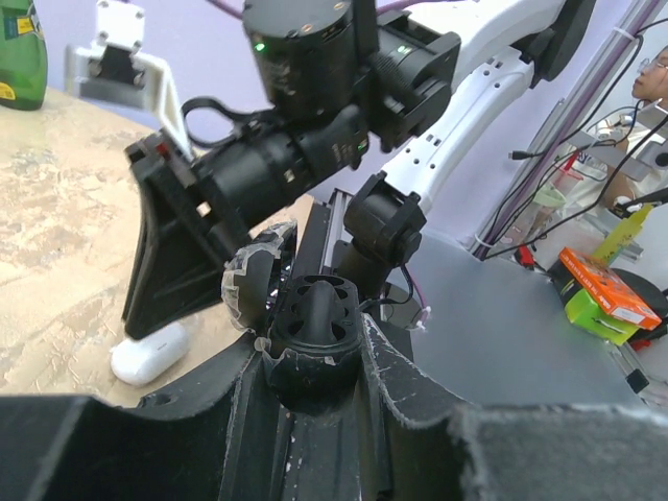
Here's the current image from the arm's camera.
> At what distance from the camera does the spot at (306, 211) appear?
Looks like 0.68 m.
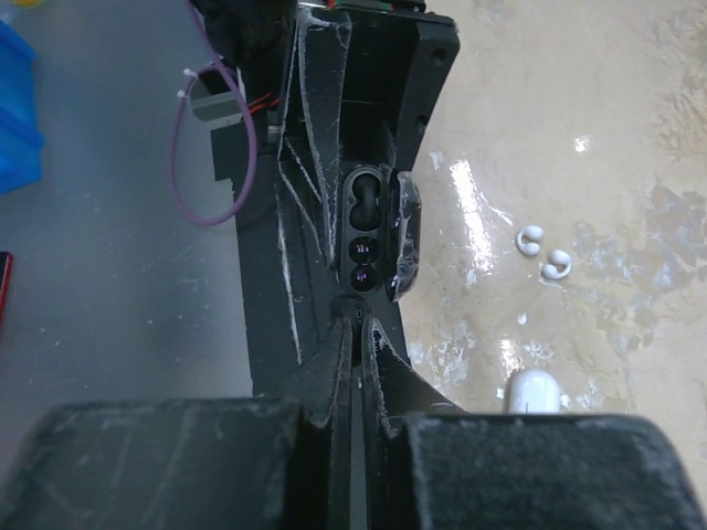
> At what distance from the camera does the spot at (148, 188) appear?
Looks like 0.48 m.
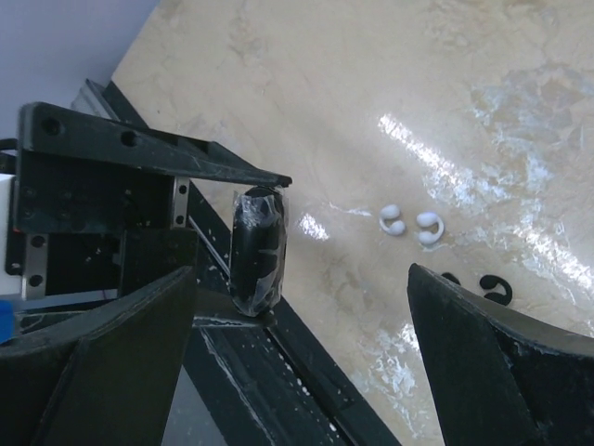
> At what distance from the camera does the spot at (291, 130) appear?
Looks like 0.41 m.
